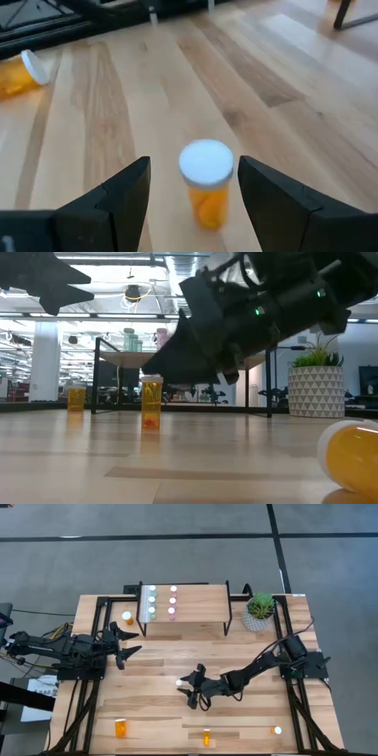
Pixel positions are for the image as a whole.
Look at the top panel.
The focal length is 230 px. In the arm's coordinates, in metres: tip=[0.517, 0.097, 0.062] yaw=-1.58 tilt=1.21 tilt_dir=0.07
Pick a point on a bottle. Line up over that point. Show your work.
Bottle: pixel (207, 183)
Going straight down, the gripper lands at: (196, 165)
Gap right in the picture ≈ 0.004 m
Gap up in the picture ≈ -0.010 m
Picture right, in the arm's axes = (cos(yaw), sin(yaw)) = (cos(-1.58), sin(-1.58)) = (-0.009, -1.000)
Picture up, in the arm's axes = (-sin(yaw), cos(yaw)) = (1.000, -0.009)
Move = gap right × picture right + gap up × picture up = 0.004 × (-0.009, -1.000) + (-0.010) × (1.000, -0.009) = (-0.010, -0.004) m
Target = tip + move = (0.517, 0.097) + (-0.010, -0.004) = (0.507, 0.093) m
Distance to move = √((-0.010)² + (-0.004)²) = 0.011 m
Lined up before the move (within 0.02 m)? 0.011 < 0.02, so yes
